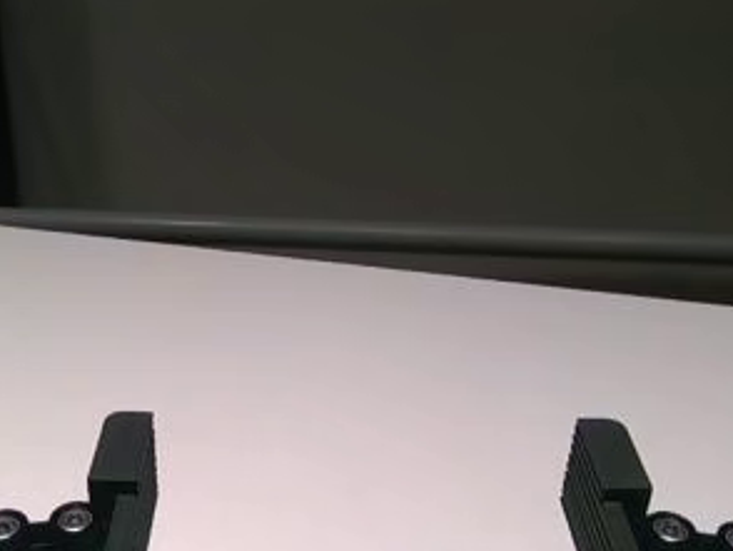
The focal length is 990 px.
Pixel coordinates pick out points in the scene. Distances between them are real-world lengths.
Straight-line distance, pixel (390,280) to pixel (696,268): 43.9 centimeters.
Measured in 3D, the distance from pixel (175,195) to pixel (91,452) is 65.7 centimeters.
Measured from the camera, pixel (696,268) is 81.5 centimeters away.
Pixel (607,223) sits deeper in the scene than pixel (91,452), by 62.4 centimeters.
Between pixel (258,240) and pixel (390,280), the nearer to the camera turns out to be pixel (390,280).
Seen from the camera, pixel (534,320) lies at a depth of 42.9 centimeters.
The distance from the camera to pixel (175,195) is 97.3 centimeters.
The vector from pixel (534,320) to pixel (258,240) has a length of 39.0 centimeters.
